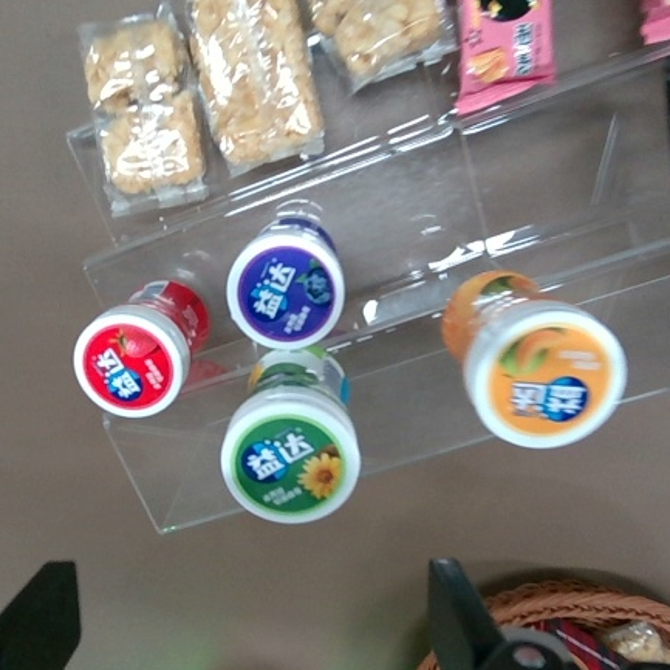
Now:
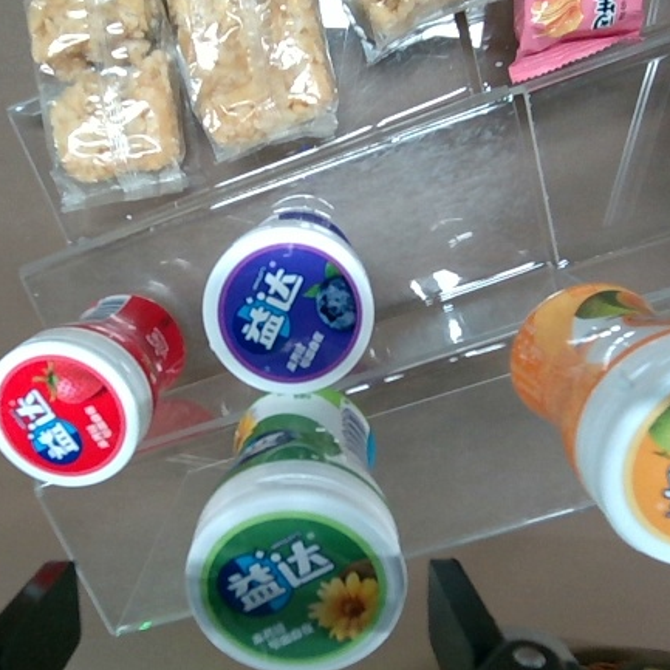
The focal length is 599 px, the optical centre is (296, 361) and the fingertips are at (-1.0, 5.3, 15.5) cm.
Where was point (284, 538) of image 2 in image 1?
[282, 431]
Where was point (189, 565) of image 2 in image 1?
[223, 452]
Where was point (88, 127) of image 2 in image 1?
[132, 152]
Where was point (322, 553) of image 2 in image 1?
[306, 440]
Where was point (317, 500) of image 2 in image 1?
[302, 408]
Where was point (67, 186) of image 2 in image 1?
[115, 196]
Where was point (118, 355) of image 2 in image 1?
[166, 323]
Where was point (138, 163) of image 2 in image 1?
[170, 178]
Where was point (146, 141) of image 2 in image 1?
[176, 162]
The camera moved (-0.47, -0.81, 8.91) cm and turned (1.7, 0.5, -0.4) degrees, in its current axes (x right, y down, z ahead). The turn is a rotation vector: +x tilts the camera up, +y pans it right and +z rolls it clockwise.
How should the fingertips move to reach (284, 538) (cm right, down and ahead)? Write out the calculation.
Match in image 1: (282, 431)
Lens distortion: small
Without the rotation = (282, 431) rotated by (-1.7, -0.5, 0.4) degrees = (276, 449)
Parallax in y = 449 - 538 = -89 px
Pixels from centre = 449 - 361 = 88 px
Depth = (focal length · move down - pixels from centre · move ahead) / parallax = (599 · (-0.81) - 88 · 8.91) / (-89) = (-485.19 - 784.08) / (-89) = -1269.27 / (-89) = 14.3 cm
Right of the camera = (x - centre x) · depth / focal length = (284 - 296) · 14.3 / 599 = -0.3 cm
Down from the camera = (y - centre y) · depth / focal length = (538 - 361) · 14.3 / 599 = 4.2 cm
Offset = (right, down, depth) - fingertips = (-0.3, 4.2, 14.3) - (-1.0, 5.3, 15.5) = (0.7, -1.1, -1.2) cm
Between the fingers? maybe
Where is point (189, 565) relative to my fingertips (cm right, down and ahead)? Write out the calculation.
Match in image 1: (223, 452)
Lens distortion: small
Without the rotation = (223, 452) rotated by (-1.7, -0.5, 0.4) degrees = (217, 470)
Parallax in y = 470 - 565 = -95 px
Pixels from centre = 470 - 361 = 109 px
Depth = (focal length · move down - pixels from centre · move ahead) / parallax = (599 · (-0.81) - 109 · 8.91) / (-95) = (-485.19 - 971.19) / (-95) = -1456.38 / (-95) = 15.3 cm
Right of the camera = (x - centre x) · depth / focal length = (189 - 296) · 15.3 / 599 = -2.7 cm
Down from the camera = (y - centre y) · depth / focal length = (565 - 361) · 15.3 / 599 = 5.2 cm
Offset = (right, down, depth) - fingertips = (-2.7, 5.2, 15.3) - (-1.0, 5.3, 15.5) = (-1.7, -0.1, -0.2) cm
Between the fingers? yes
